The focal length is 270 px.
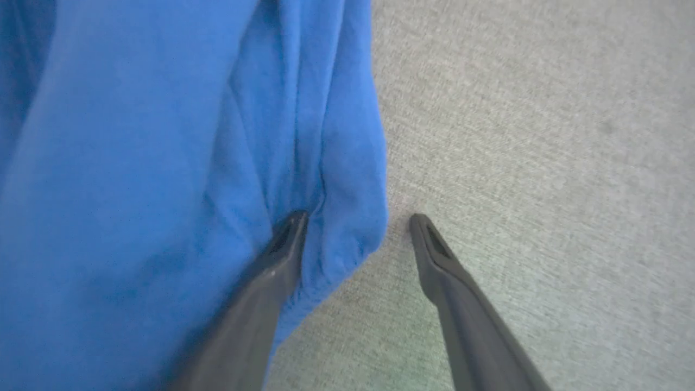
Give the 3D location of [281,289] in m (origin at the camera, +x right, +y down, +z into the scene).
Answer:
(-0.020, 0.029, 0.082)

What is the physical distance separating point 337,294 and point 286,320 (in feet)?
0.065

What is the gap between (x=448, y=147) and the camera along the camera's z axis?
0.108m

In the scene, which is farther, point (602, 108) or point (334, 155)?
point (602, 108)

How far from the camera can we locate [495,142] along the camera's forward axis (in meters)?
0.110

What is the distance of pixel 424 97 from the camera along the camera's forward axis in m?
0.109

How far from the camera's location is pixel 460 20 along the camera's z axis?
0.380 feet

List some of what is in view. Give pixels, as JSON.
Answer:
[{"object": "garment", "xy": [163, 163]}]

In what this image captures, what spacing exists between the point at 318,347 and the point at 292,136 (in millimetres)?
77

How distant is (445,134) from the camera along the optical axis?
10.8 cm

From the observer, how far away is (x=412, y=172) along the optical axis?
10.5cm

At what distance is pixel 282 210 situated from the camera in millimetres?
101

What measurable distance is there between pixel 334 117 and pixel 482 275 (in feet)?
0.269

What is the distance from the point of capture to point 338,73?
3.91 inches

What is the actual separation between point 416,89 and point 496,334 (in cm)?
8.9

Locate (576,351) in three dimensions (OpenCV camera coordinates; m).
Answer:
(0.091, 0.063, 0.103)
